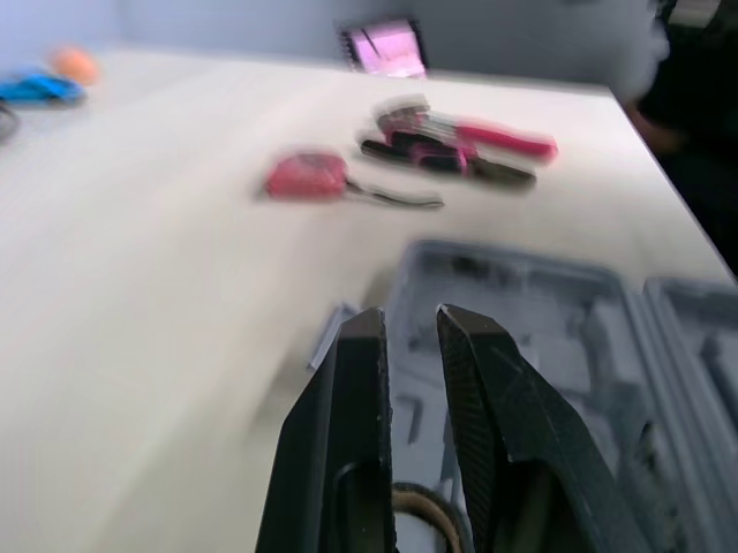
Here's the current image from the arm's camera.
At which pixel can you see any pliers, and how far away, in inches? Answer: column 461, row 165, 14.5 in
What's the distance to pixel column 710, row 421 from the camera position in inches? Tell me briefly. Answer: The scene depth at pixel column 710, row 421 is 6.4 in.
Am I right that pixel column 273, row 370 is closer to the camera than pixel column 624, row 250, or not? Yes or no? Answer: yes
